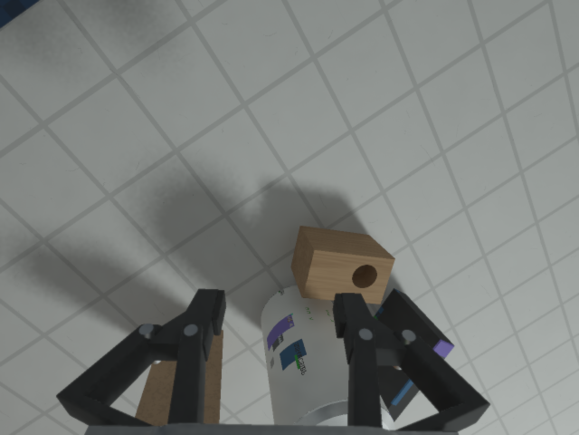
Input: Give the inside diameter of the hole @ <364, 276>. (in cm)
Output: about 1.9 cm
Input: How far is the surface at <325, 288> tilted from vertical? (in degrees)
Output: about 90 degrees
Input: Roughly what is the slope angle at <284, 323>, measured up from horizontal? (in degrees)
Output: about 90 degrees
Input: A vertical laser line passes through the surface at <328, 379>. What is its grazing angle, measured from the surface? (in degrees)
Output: about 0 degrees
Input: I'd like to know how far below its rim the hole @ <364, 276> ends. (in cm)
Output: about 1.9 cm
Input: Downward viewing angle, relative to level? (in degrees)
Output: about 69 degrees
